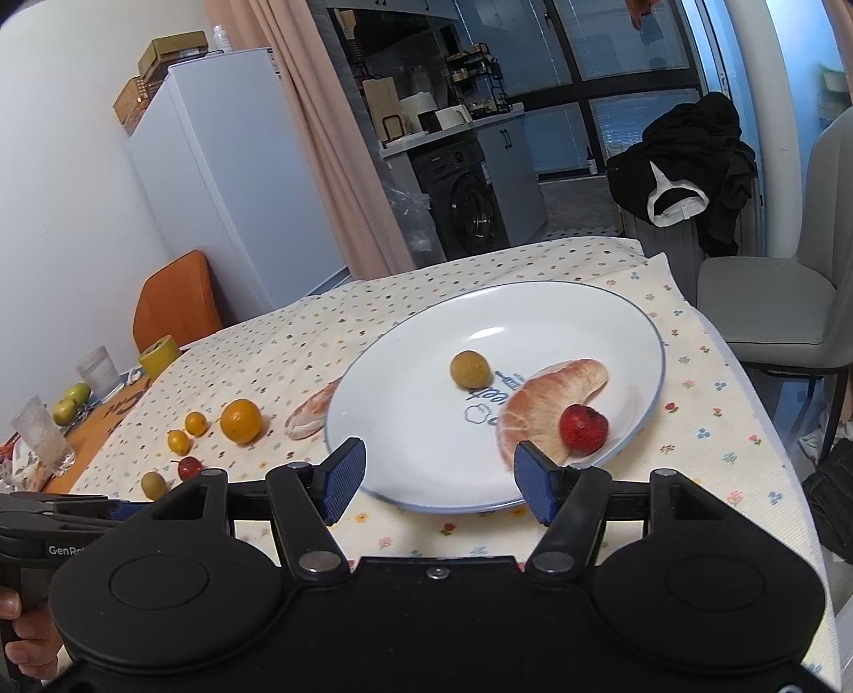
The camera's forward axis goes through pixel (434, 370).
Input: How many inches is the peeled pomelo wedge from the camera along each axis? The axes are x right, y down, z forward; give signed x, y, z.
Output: [2.1, 1.1, 8.3]
